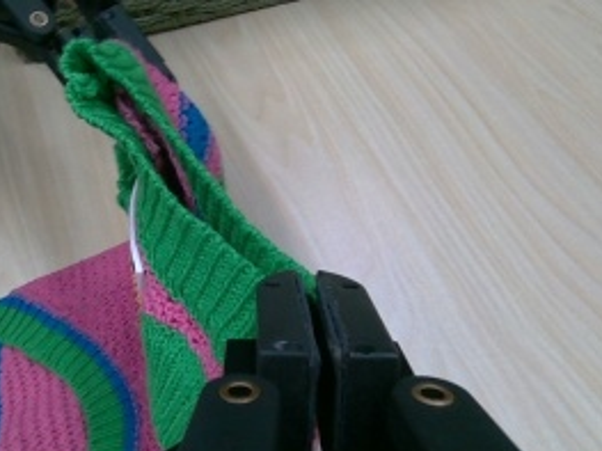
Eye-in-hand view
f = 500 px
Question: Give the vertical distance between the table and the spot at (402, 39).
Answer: It's 0.000 metres up.

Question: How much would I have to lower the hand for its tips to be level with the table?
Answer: The tips are 0.128 metres up.

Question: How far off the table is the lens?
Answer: The camera is at 0.229 metres.

